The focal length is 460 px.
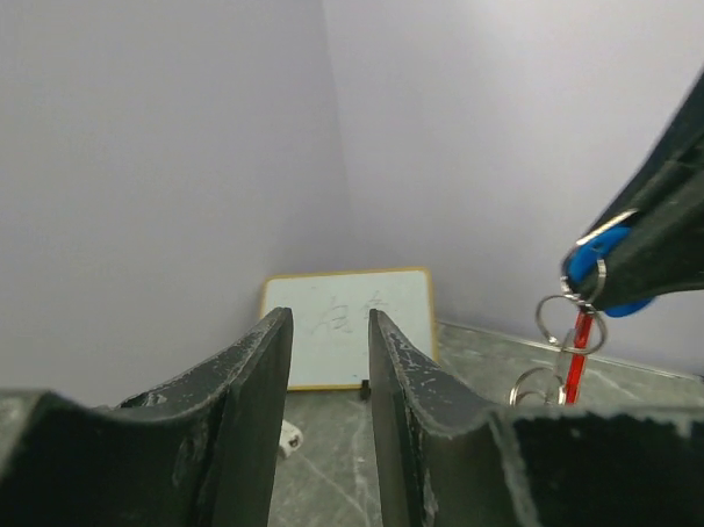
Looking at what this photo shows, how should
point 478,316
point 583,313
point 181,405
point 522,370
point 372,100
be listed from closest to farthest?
point 181,405
point 583,313
point 522,370
point 372,100
point 478,316

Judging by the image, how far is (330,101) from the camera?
86.0 cm

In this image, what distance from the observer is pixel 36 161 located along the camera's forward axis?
495 mm

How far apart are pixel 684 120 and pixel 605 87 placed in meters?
0.58

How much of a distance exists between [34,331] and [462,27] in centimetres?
70.9

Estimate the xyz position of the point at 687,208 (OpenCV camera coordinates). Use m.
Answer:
(0.087, -0.014, 0.118)

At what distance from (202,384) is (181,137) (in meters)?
0.62

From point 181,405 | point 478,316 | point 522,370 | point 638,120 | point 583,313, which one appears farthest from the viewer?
point 478,316

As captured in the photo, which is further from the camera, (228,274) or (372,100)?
(372,100)

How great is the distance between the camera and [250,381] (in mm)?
89

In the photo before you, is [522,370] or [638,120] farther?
[522,370]

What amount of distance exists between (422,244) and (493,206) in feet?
0.55

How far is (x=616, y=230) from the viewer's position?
0.430 ft

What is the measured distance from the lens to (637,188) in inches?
5.18

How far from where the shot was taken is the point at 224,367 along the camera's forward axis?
9.5 cm

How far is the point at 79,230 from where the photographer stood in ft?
1.79

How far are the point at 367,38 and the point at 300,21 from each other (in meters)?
0.12

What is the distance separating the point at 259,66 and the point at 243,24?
0.06 meters

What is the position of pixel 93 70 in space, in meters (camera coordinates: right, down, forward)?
(-0.303, -0.227, 0.527)

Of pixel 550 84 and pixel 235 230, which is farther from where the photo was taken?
pixel 235 230

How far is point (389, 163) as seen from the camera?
85.7 centimetres

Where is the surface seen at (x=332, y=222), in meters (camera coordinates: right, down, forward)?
(-0.039, -0.084, 0.932)

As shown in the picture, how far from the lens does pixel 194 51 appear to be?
2.054ft
